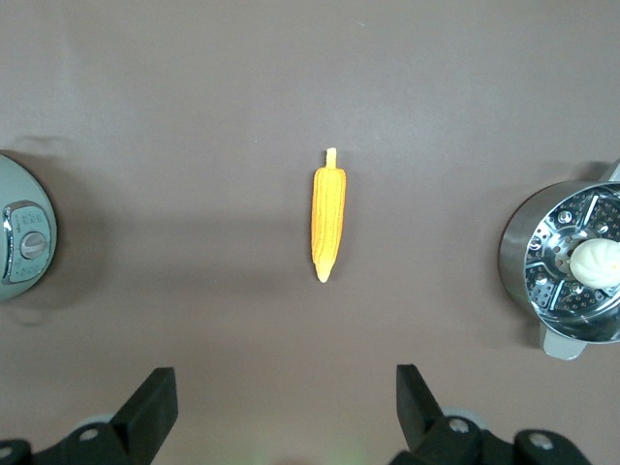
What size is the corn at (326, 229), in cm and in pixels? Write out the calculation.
Real size ≈ 20.5 cm
Edge pixels: (323, 282), (332, 149)
Size in pixels = √((332 - 323)² + (282 - 149)²) = 133 px
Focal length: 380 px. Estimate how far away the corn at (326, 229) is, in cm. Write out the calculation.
Distance = focal length × real size / size in pixels = 380 × 20.5 / 133 = 58.6 cm
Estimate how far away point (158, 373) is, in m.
0.159
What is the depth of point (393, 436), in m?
0.664
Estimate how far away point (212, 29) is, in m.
0.562
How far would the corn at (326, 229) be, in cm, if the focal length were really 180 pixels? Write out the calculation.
Distance = focal length × real size / size in pixels = 180 × 20.5 / 133 = 27.7 cm
